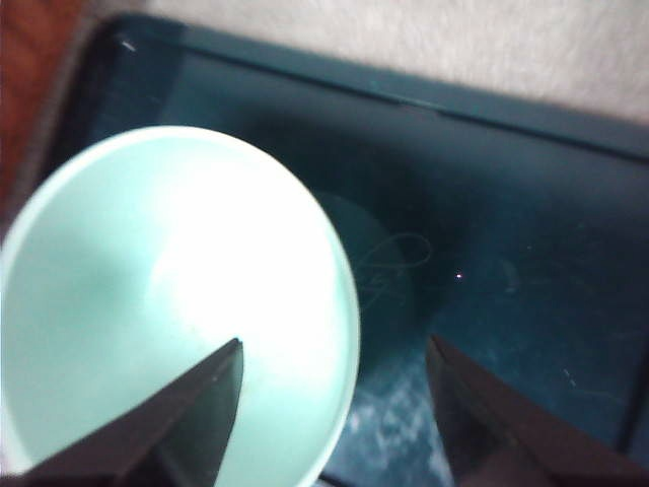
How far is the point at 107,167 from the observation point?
144 mm

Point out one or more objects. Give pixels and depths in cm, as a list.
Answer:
- tray [507,234]: 16.1 cm

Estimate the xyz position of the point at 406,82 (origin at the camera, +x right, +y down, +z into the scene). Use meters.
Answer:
(0.028, -0.060, 0.172)

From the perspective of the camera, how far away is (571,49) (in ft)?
0.537

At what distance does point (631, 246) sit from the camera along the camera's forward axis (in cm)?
15.0

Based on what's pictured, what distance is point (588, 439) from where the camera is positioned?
7.4 cm

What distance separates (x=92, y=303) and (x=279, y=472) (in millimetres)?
92

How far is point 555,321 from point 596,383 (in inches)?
0.90

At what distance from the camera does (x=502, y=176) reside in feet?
0.533

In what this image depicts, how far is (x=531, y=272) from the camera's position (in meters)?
0.158

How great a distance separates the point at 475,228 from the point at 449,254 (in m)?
0.013

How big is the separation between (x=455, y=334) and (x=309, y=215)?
75 millimetres

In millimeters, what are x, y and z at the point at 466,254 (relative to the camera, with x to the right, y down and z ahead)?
(48, 4, 163)

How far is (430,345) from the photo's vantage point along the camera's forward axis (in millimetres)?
118

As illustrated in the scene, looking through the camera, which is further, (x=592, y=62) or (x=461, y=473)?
(x=592, y=62)

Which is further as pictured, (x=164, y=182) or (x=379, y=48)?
(x=379, y=48)

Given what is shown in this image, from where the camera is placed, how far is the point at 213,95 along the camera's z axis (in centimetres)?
19.5

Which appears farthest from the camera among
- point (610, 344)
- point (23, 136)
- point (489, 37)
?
point (23, 136)
